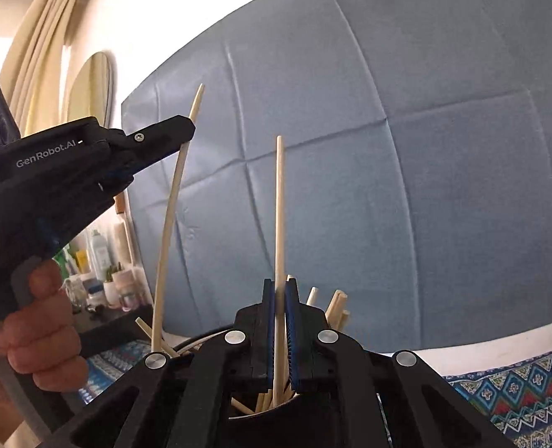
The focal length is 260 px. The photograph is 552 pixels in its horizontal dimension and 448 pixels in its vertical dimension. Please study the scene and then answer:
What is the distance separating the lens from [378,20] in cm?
24.3

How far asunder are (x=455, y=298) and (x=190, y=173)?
18.03 inches

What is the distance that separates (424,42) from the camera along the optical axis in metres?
0.222

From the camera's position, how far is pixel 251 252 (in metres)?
0.391

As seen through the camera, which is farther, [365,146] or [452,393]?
[365,146]

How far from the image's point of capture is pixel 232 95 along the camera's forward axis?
371 mm

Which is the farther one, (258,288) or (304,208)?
(258,288)

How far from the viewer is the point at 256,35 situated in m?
0.335

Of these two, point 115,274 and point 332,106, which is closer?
point 332,106

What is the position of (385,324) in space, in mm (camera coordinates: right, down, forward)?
(147, 136, 303)

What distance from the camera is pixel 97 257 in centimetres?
62.1

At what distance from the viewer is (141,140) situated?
11.6 centimetres

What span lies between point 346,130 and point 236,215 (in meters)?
0.205

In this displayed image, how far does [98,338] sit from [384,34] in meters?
0.776

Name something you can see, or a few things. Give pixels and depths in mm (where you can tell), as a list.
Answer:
- dark round holder cup (275,417): 79 mm
- blue patterned woven tablecloth (524,384)
- oval mirror (94,84)
- leaning sticks (337,304): 129 mm

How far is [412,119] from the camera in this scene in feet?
0.827

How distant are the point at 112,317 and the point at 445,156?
72.0 cm

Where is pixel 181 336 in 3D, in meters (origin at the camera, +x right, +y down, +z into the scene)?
(-0.224, 0.266, 0.537)
